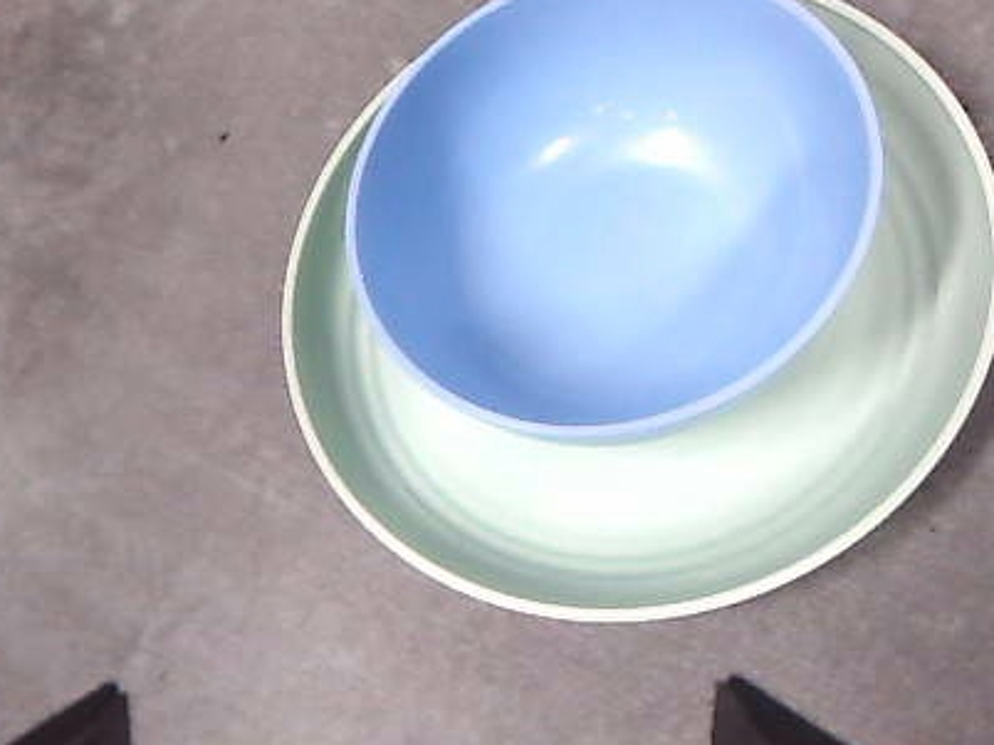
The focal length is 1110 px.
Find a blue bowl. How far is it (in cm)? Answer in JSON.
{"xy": [611, 206], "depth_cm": 35.2}
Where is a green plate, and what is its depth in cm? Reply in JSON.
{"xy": [688, 521], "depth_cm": 31.0}
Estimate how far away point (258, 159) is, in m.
0.398
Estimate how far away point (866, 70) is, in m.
0.322
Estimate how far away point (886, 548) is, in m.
0.297
